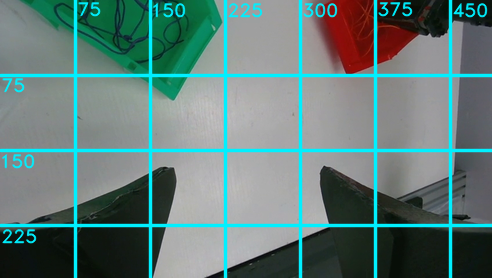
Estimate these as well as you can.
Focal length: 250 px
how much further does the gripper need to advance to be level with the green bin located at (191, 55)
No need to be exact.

about 19 cm

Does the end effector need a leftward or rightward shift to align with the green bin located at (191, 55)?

left

